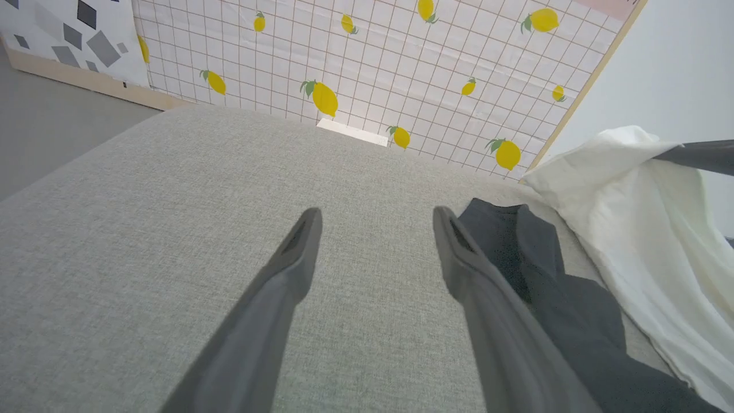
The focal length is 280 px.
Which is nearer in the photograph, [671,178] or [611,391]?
[611,391]

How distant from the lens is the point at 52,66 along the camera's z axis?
0.92 m

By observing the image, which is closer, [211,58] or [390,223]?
[390,223]

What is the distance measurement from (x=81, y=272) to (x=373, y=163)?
266 mm

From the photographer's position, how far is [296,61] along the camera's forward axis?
80.5cm

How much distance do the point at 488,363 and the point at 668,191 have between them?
312 millimetres

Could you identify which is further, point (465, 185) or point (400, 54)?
point (400, 54)

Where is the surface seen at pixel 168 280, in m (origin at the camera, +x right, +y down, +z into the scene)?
(-0.124, 0.053, 0.175)

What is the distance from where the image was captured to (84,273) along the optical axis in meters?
0.17

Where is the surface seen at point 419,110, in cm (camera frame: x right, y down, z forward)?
(16.2, -25.3, 84.2)

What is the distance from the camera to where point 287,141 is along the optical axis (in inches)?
13.45

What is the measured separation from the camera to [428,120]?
856mm

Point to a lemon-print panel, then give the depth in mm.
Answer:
(373, 57), 771 mm

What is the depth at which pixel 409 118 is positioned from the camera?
0.86 metres

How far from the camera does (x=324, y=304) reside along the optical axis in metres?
0.18

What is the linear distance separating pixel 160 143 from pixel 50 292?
0.572 feet

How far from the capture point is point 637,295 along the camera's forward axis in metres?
0.25

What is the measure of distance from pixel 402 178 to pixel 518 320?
0.25 metres
